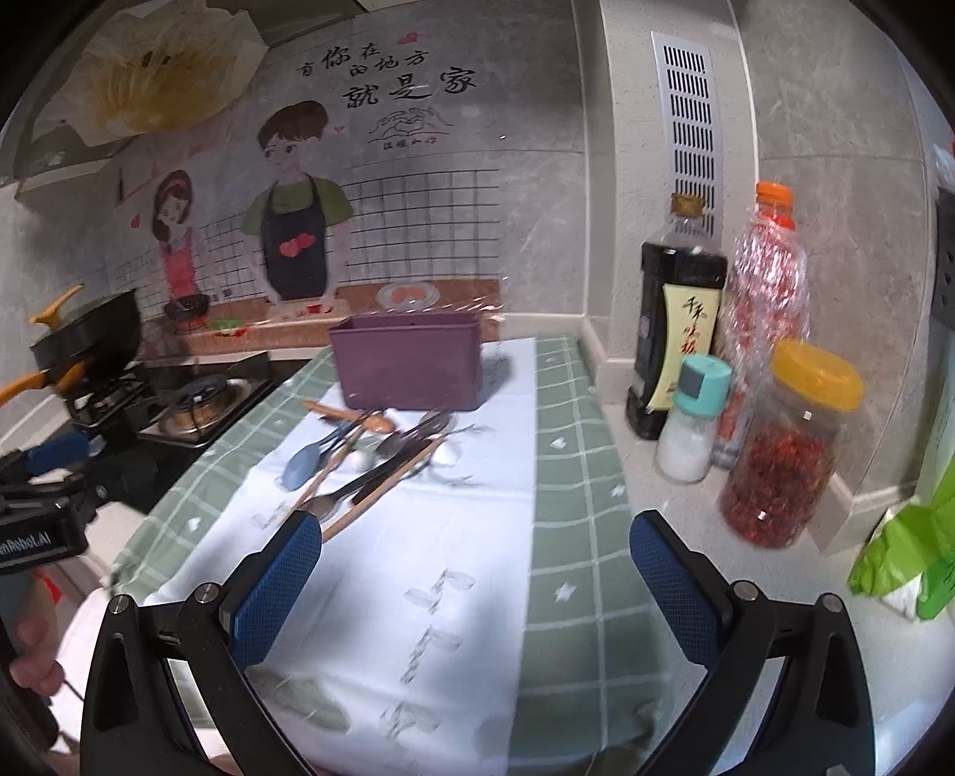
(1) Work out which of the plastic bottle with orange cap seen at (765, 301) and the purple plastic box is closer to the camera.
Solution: plastic bottle with orange cap
